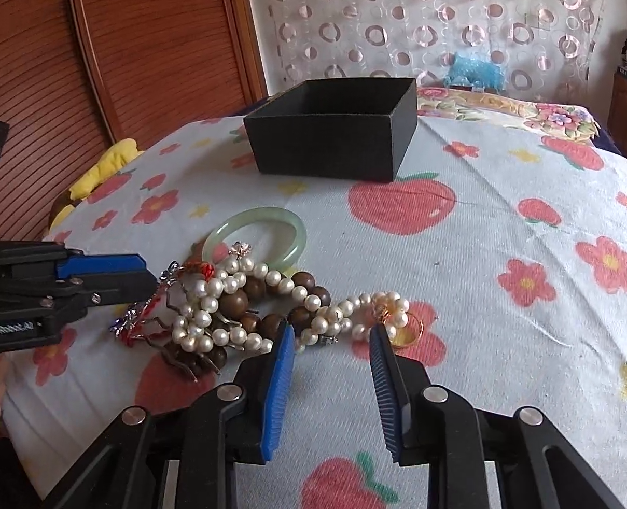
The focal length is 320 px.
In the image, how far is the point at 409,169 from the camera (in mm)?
254

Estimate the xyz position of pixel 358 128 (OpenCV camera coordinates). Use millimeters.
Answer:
(32, -91, 218)

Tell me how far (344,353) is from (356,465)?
5.4 cm

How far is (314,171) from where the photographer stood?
0.262m

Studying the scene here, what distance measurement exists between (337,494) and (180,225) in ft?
0.745

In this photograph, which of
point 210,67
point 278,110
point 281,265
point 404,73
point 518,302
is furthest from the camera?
point 404,73

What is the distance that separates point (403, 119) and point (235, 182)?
16.2 centimetres

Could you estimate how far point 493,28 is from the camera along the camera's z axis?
1.343m

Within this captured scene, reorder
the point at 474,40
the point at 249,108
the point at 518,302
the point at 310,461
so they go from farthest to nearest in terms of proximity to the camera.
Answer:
the point at 474,40 → the point at 249,108 → the point at 518,302 → the point at 310,461

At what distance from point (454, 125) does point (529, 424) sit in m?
0.332

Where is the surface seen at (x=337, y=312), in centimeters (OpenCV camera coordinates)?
(1.0, 2.6, 14.1)

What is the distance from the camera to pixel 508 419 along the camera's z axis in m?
0.066

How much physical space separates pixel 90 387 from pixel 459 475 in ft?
0.641

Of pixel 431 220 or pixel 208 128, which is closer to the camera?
pixel 431 220

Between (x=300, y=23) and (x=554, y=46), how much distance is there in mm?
1687

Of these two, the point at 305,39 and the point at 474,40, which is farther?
the point at 305,39

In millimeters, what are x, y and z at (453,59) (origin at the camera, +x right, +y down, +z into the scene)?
(870, -1242, 1612)

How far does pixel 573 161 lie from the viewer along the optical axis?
0.231m

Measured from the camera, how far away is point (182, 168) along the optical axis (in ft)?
1.129

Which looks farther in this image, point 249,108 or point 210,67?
point 249,108

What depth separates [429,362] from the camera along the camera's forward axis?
132 millimetres

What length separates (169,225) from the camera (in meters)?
0.257

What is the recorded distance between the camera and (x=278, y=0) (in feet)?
5.637
